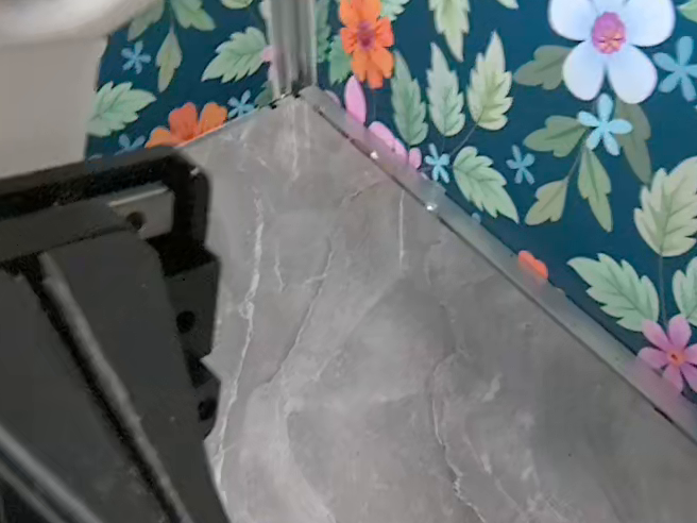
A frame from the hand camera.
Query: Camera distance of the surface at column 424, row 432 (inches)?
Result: The depth is 19.2 inches.
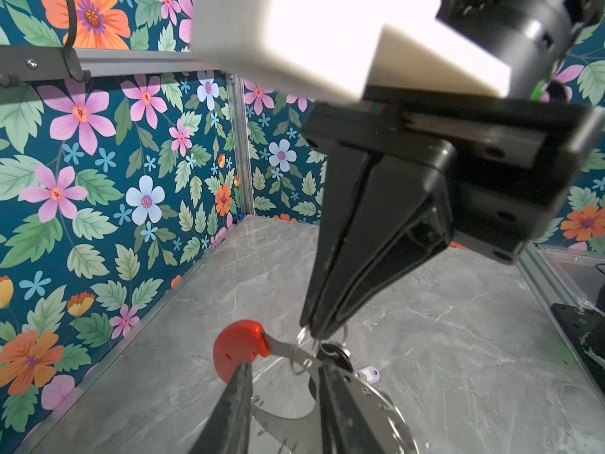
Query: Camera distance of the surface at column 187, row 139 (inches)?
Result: The depth is 21.7 inches.
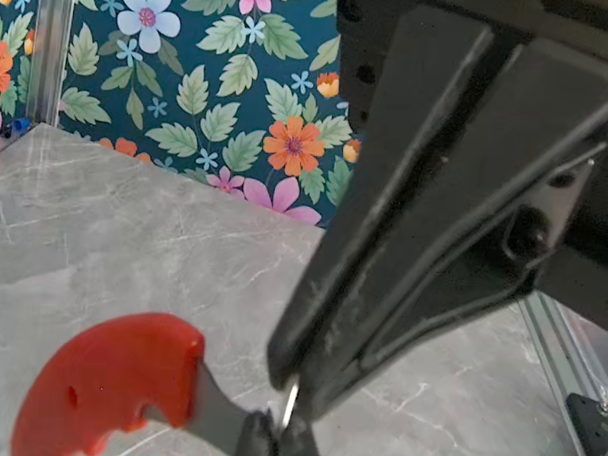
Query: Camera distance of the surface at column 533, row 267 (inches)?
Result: The depth is 5.5 inches.
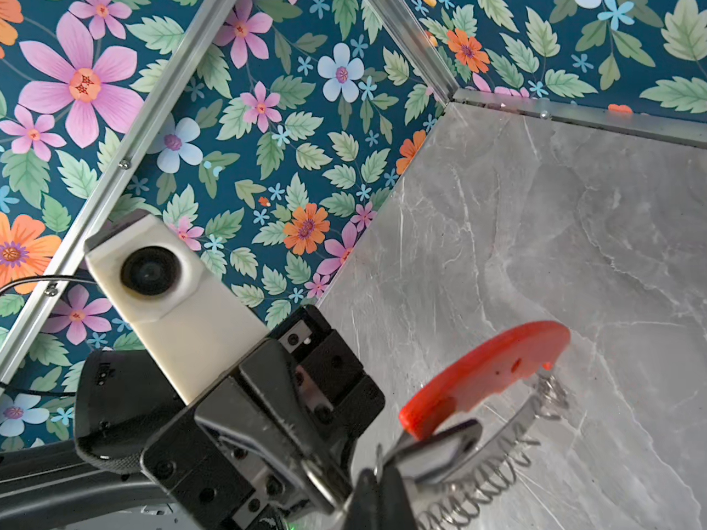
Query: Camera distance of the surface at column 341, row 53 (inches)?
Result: The depth is 25.8 inches.
